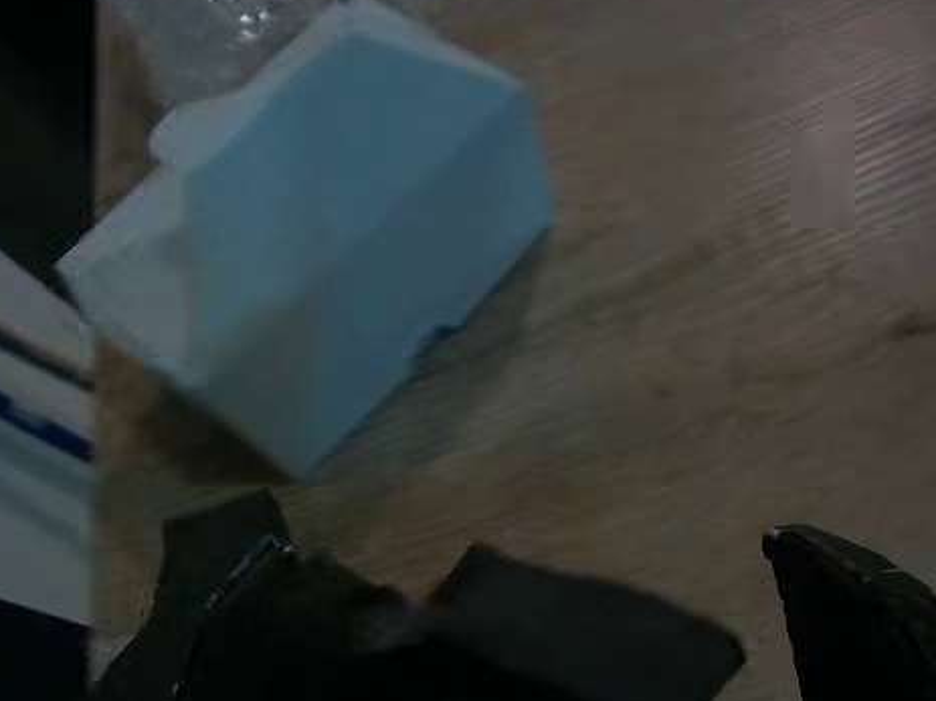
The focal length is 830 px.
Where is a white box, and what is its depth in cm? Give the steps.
Location: (326, 312)
Edges: (166, 375), (470, 55)
Apparent size = sqrt((470 - 166)**2 + (375 - 55)**2) = 441 px
True size ~ 9.7 cm
Depth = focal length * true size / apparent size = 830 * 9.7 / 441 = 18.3 cm
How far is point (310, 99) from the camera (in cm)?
16.7
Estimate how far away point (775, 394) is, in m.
0.178
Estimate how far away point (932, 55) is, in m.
0.202
